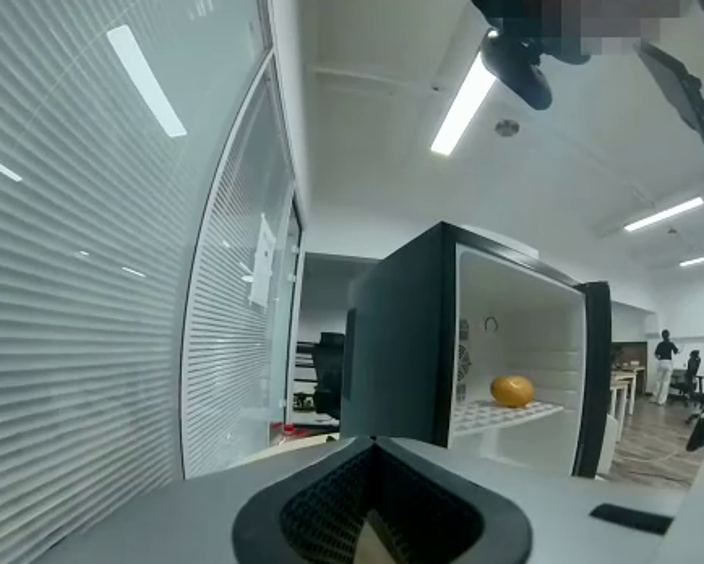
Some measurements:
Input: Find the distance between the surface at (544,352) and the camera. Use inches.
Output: 17.2 in, roughly.
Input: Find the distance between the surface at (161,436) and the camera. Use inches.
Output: 18.9 in, roughly.
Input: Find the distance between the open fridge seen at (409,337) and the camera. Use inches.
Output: 11.7 in, roughly.
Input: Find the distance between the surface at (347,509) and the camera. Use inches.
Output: 2.8 in, roughly.
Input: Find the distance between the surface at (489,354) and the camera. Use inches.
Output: 20.7 in, roughly.
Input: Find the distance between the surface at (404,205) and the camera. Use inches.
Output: 126.2 in, roughly.
